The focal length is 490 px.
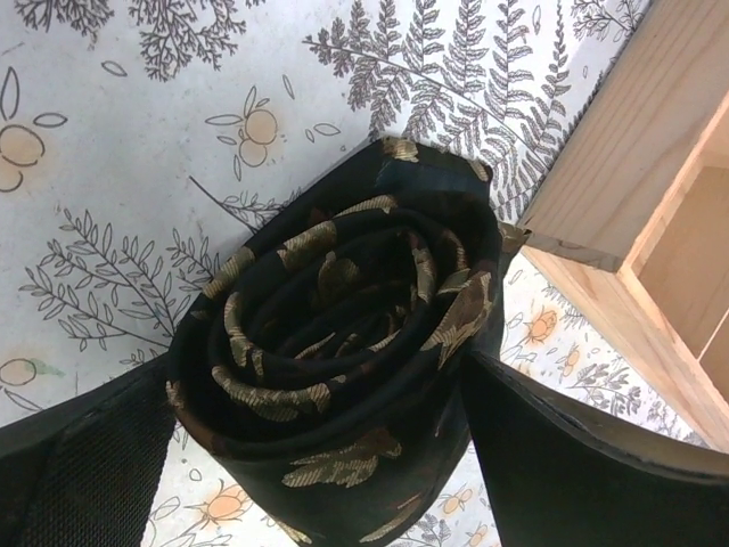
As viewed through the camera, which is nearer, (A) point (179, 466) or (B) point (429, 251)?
(A) point (179, 466)

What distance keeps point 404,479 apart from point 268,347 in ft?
0.166

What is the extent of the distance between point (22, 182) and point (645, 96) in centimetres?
22.1

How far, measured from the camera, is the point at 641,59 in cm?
21.4

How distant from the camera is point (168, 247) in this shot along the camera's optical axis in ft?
0.446

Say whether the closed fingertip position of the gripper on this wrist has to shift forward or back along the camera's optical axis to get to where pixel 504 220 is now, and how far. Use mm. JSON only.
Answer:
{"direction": "forward", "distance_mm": 66}

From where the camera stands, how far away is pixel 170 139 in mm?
127

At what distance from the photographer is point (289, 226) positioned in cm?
14.9

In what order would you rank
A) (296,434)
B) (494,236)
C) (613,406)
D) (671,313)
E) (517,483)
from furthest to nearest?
(613,406) → (671,313) → (494,236) → (296,434) → (517,483)

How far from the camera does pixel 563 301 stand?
0.877 ft

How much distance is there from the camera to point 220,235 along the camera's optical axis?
14.4 centimetres

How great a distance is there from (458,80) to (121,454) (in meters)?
0.156

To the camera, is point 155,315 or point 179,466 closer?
point 179,466

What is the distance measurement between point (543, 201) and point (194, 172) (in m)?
0.147

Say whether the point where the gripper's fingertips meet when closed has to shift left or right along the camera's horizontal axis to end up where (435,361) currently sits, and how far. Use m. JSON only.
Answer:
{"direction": "right", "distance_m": 0.029}

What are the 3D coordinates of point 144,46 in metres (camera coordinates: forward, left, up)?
(0.116, 0.054, 0.055)

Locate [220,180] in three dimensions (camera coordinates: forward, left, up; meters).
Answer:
(0.138, 0.041, 0.026)

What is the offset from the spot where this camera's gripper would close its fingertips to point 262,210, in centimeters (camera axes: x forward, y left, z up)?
(0.0, 1.9, 3.9)

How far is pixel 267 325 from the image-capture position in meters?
0.137

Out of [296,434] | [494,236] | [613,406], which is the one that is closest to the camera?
[296,434]

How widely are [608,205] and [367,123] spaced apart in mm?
102

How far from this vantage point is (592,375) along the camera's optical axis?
0.315m

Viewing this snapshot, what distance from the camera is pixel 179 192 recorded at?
133 millimetres

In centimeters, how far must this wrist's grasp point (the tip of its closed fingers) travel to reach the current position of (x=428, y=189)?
5.5

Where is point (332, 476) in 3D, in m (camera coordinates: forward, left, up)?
(0.110, 0.008, -0.046)

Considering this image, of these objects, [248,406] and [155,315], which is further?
[155,315]

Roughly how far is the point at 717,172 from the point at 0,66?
12.97 inches
